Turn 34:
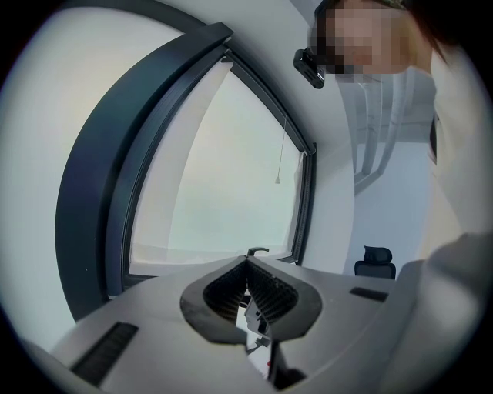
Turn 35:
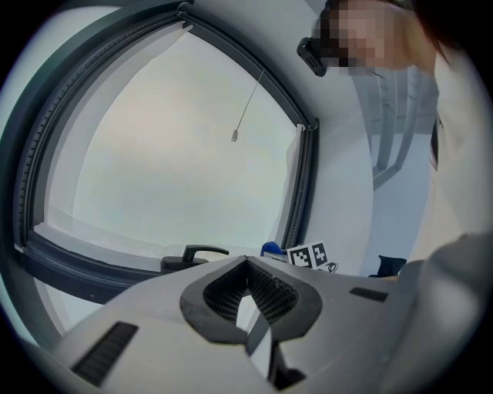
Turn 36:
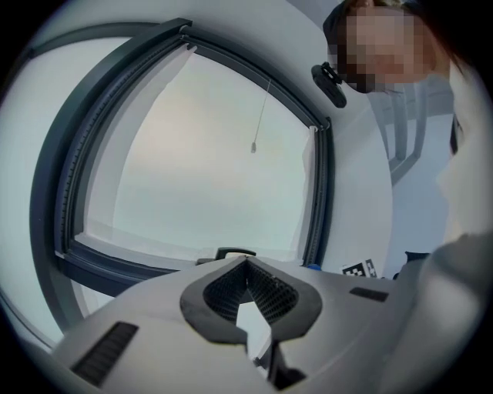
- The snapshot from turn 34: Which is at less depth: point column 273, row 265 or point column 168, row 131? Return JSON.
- {"estimate": "point column 273, row 265"}
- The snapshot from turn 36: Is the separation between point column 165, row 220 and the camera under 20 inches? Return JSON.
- {"estimate": true}
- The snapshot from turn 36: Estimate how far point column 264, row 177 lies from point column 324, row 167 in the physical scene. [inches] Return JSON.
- {"estimate_in": 13.2}
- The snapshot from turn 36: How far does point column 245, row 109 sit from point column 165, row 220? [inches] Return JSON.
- {"estimate_in": 17.6}
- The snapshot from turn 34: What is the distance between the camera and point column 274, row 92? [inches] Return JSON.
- {"estimate_in": 15.8}
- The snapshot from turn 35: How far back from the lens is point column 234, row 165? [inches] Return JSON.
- {"estimate_in": 13.6}
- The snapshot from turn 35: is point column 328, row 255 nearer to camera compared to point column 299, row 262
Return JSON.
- {"estimate": false}
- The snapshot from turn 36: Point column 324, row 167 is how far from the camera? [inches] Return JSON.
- {"estimate_in": 19.2}
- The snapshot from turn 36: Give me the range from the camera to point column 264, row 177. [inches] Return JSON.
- {"estimate_in": 15.7}
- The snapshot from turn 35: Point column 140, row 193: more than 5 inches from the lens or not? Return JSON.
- {"estimate": true}
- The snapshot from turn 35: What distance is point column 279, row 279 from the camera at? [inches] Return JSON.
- {"estimate_in": 2.6}
